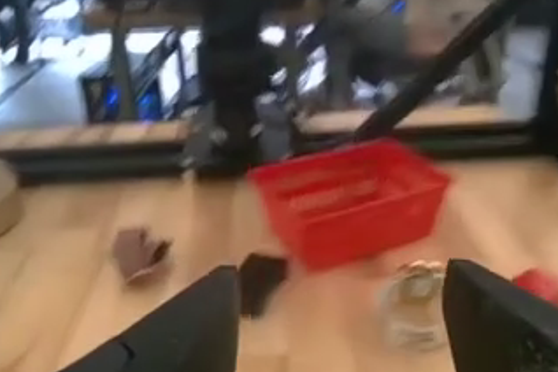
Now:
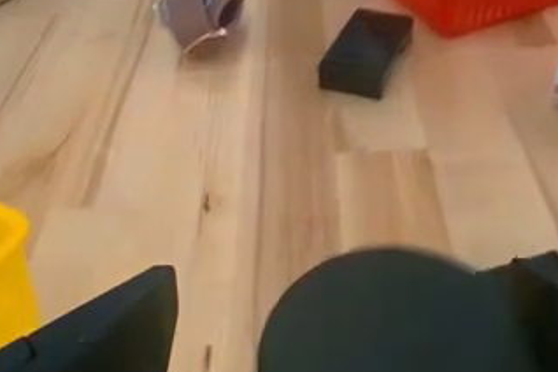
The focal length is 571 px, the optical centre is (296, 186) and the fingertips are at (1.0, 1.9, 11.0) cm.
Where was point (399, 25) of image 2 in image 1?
[277, 265]
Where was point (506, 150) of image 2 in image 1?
[340, 353]
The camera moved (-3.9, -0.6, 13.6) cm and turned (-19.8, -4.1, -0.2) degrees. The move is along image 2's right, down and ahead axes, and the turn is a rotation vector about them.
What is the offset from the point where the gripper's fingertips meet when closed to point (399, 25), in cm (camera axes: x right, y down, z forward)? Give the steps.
In image 1: (277, 265)
Lens distortion: small
With the camera's turn undone = (277, 265) rotated by (19.8, 4.1, 0.2) degrees = (318, 65)
Shift in x = 318 − 399 = -81 px
Pixels from centre = 318 − 296 = 22 px
Depth = (focal length × move right − pixels from centre × move ahead) / shift = (571 × (-3.9) − 22 × 13.6) / (-81) = (-2226.9 − 299.2) / (-81) = -2526.1 / (-81) = 31.2 cm
Right of the camera = (x − centre x) × depth / focal length = (399 − 296) × 31.2 / 571 = 5.6 cm
Down from the camera = (y − centre y) × depth / focal length = (25 − 186) × 31.2 / 571 = -8.8 cm
From the fingertips = (right, down, depth) − fingertips = (5.6, -8.8, 31.2) − (1.0, 1.9, 11.0) = (4.6, -10.7, 20.2) cm
Would the fingertips close on that exact spot? no
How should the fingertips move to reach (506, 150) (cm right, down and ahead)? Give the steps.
In image 1: (340, 353)
Lens distortion: small
With the camera's turn undone = (340, 353) rotated by (19.8, 4.1, 0.2) degrees = (379, 152)
Shift in x = 379 − 506 = -127 px
Pixels from centre = 379 − 296 = 83 px
Depth = (focal length × move right − pixels from centre × move ahead) / shift = (571 × (-3.9) − 83 × 13.6) / (-127) = (-2226.9 − 1128.8) / (-127) = -3355.7 / (-127) = 26.4 cm
Right of the camera = (x − centre x) × depth / focal length = (506 − 296) × 26.4 / 571 = 9.7 cm
Down from the camera = (y − centre y) × depth / focal length = (150 − 186) × 26.4 / 571 = -1.7 cm
From the fingertips = (right, down, depth) − fingertips = (9.7, -1.7, 26.4) − (1.0, 1.9, 11.0) = (8.7, -3.6, 15.4) cm
Would the fingertips close on that exact spot? no
